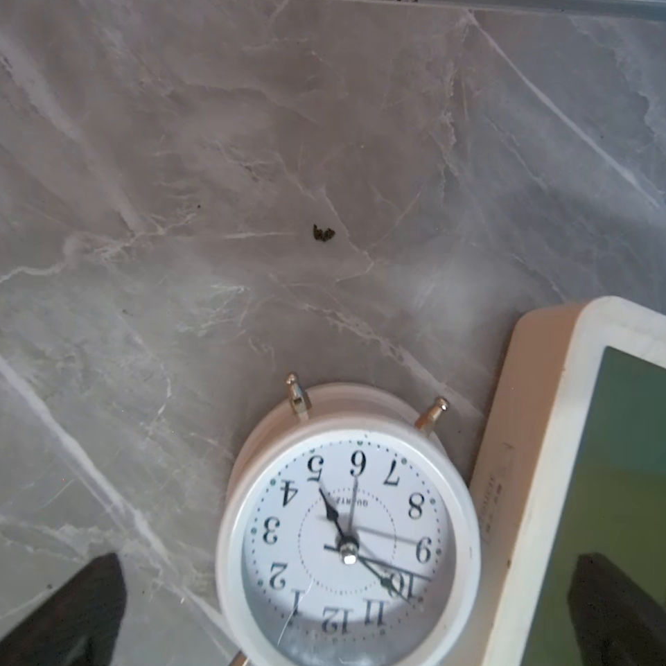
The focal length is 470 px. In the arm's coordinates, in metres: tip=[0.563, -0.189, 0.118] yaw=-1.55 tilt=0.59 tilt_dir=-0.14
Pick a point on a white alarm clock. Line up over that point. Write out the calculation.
White alarm clock: pixel (348, 543)
Spot straight below the gripper: (335, 506)
Error right in the picture ≈ 0.004 m
Error up in the picture ≈ -0.011 m
Picture right, in the arm's axes = (cos(yaw), sin(yaw)) = (cos(-1.55), sin(-1.55)) = (0.021, -1.000)
Picture up, in the arm's axes = (-sin(yaw), cos(yaw)) = (1.000, 0.021)
Move = error right × picture right + error up × picture up = 0.004 × (0.021, -1.000) + (-0.011) × (1.000, 0.021) = (-0.011, -0.004) m
Goal = tip + move = (0.563, -0.189) + (-0.011, -0.004) = (0.552, -0.193) m
Length of the move = √((-0.011)² + (-0.004)²) = 0.012 m
Lined up before moving (within 0.02 m)? 0.012 < 0.02, so yes
